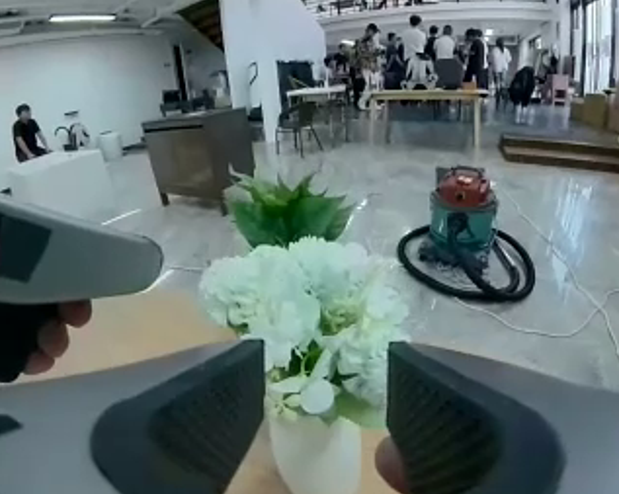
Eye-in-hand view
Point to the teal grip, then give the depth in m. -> I don't see the teal grip anywhere in the frame.
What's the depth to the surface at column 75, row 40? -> I'd estimate 3.88 metres.
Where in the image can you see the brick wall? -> I can't answer that: there isn't a brick wall in the photo.
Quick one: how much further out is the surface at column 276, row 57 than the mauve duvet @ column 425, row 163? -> I don't see the mauve duvet anywhere in the frame.
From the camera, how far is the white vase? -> Estimated at 0.23 metres.
